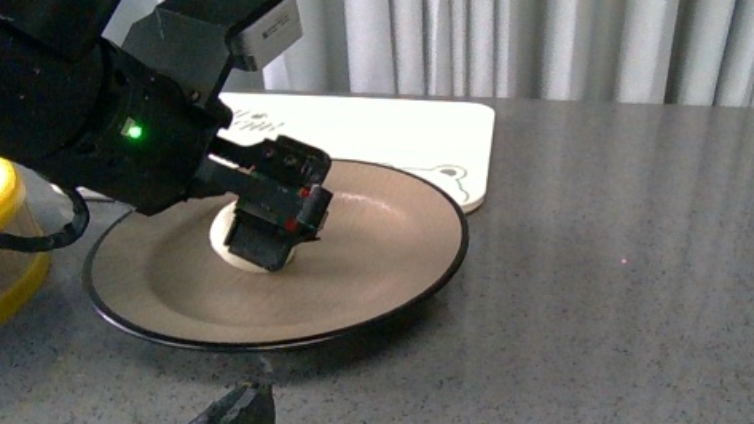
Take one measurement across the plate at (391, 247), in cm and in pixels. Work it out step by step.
Real span ≈ 21.1 cm
Edge pixels: (97, 309), (462, 217)
Span in pixels = sqrt((462 - 97)^2 + (309 - 217)^2) = 376 px
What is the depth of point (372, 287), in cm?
38.2
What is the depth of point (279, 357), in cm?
35.9
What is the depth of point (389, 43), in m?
0.770
